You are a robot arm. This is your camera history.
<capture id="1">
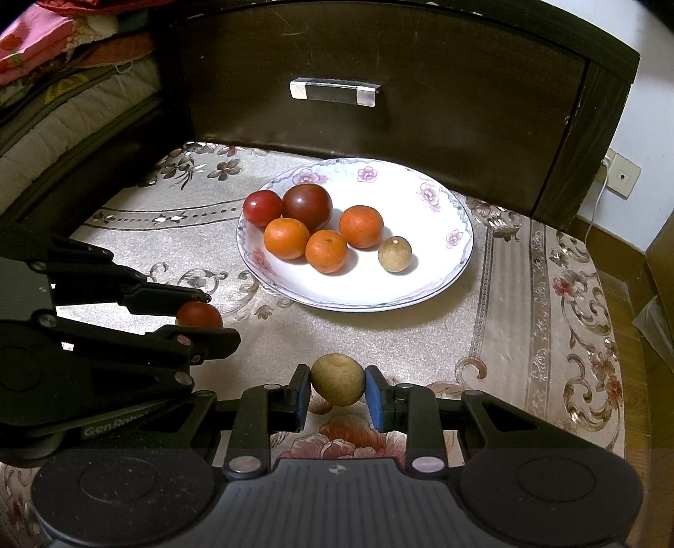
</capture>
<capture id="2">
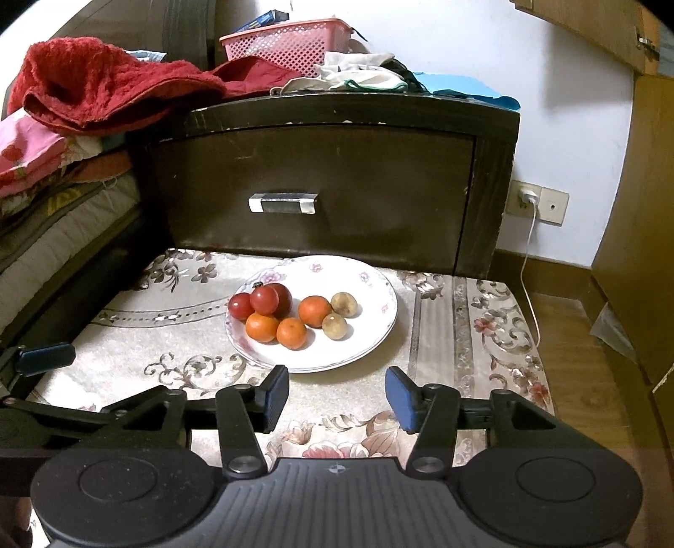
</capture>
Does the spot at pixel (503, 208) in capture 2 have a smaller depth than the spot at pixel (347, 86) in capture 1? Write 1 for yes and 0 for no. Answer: 0
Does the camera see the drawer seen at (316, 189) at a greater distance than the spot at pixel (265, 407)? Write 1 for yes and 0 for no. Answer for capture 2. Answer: 1
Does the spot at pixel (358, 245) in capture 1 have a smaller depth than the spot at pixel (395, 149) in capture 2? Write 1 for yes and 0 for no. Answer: 1
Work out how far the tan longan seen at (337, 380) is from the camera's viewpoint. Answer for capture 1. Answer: 13 cm.
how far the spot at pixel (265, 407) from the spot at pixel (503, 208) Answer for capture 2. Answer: 35 cm.
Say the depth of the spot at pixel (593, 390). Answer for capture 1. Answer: 17 cm.
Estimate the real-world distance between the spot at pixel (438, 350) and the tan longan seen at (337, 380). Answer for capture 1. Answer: 9 cm.
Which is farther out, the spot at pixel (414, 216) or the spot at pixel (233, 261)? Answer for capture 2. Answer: The spot at pixel (233, 261).
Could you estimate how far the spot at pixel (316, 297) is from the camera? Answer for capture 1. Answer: 21 cm.
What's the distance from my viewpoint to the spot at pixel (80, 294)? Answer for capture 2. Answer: 34 cm.
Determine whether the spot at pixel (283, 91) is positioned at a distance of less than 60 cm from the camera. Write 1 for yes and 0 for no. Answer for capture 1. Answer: 1
